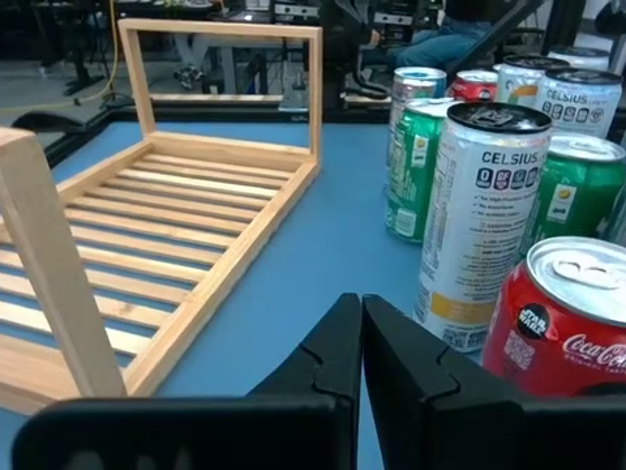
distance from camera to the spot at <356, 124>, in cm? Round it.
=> around 73 cm
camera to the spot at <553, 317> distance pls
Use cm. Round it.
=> around 15 cm
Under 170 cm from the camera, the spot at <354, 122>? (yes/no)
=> yes
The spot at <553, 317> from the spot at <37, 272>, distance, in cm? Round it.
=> around 20 cm
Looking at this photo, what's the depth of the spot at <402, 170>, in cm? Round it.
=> around 37 cm
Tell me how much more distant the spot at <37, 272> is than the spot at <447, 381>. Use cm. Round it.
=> around 11 cm
